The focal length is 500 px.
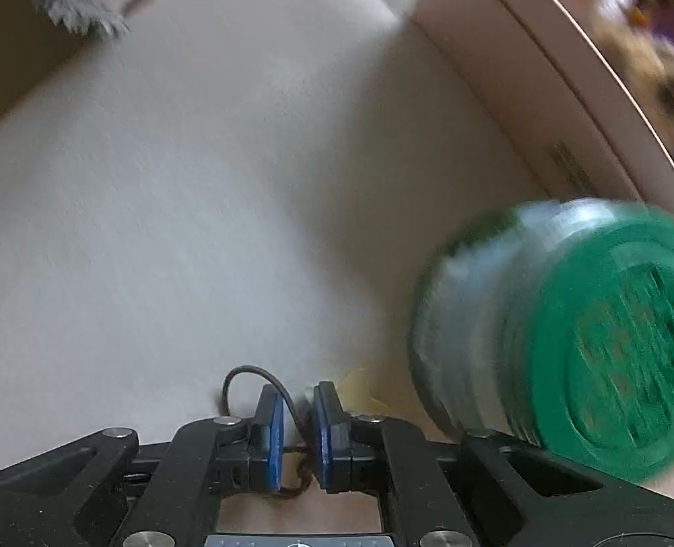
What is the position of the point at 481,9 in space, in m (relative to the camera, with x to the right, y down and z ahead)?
(0.046, -0.082, 0.137)

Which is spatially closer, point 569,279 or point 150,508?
point 150,508

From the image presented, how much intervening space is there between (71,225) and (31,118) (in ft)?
0.161

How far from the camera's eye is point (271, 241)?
171 mm

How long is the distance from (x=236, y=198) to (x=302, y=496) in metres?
0.108

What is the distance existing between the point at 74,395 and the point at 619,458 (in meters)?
0.174

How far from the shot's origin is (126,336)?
16.6 cm

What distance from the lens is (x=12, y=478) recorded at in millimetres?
64

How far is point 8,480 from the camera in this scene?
6.3 cm

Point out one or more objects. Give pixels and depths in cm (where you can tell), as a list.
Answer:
- thin dark cord (249, 369)
- small yellow tag (358, 389): 17.1 cm
- green-lidded jar (578, 330): 9.5 cm
- white board (160, 181): 16.9 cm

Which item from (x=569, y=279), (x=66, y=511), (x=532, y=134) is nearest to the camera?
(x=66, y=511)

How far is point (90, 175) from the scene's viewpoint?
6.57 inches

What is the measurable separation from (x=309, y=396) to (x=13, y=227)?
12.9 centimetres

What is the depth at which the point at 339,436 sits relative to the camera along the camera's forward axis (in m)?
0.107

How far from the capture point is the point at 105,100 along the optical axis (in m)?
0.168

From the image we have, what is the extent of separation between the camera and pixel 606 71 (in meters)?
0.111

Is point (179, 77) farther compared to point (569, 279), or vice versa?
point (179, 77)

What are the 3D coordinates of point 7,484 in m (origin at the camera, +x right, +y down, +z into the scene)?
(-0.052, 0.034, 0.062)
